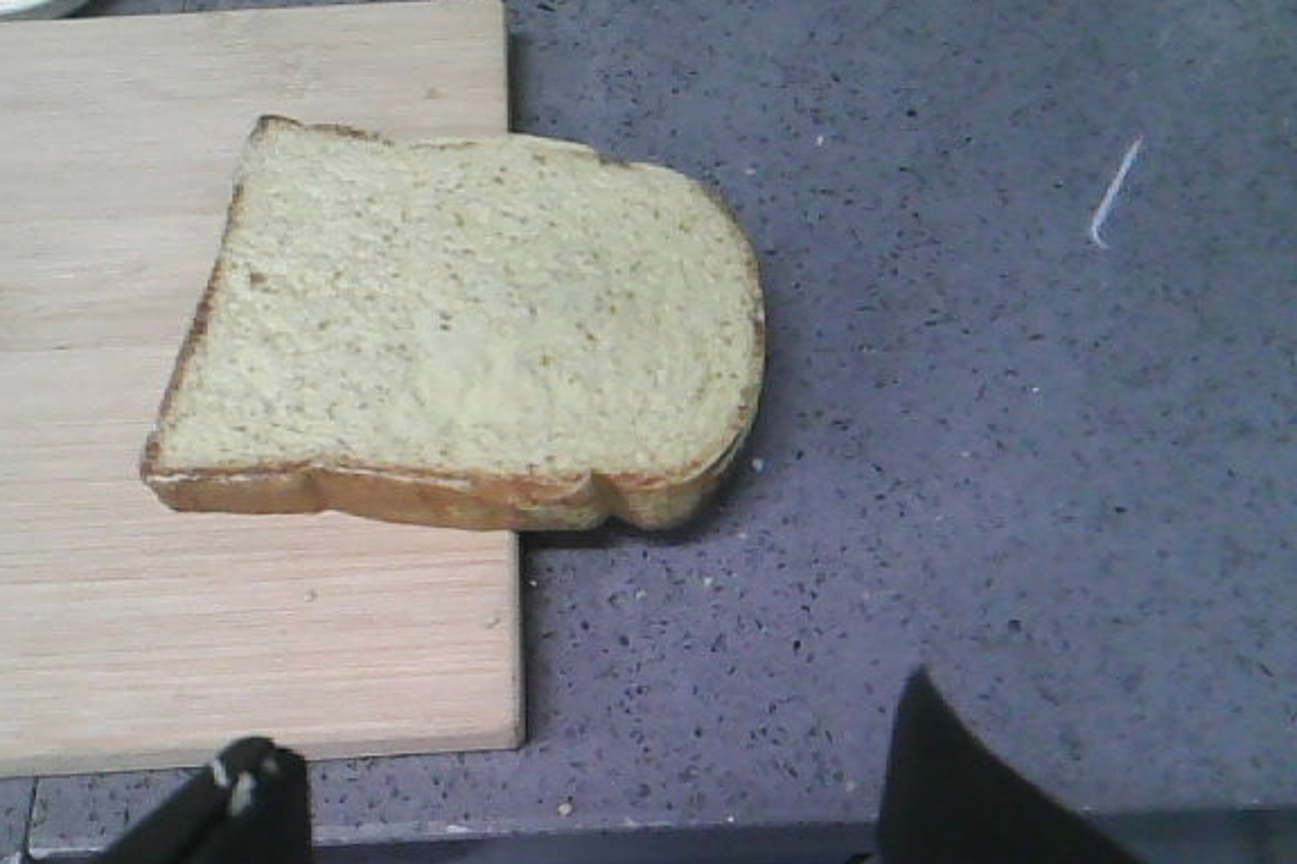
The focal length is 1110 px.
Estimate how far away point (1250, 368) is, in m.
0.303
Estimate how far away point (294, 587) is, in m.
0.263
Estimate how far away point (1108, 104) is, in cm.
35.2
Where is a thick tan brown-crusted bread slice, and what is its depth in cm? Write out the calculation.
Position in the image: (481, 330)
Edge pixels: (197, 311), (763, 352)
Size in pixels = √((763 − 197)² + (352 − 311)²) = 567 px
Actual size ≈ 14.1 cm
Depth = focal length × actual size / size in pixels = 1110 × 14.1 / 567 = 27.6 cm
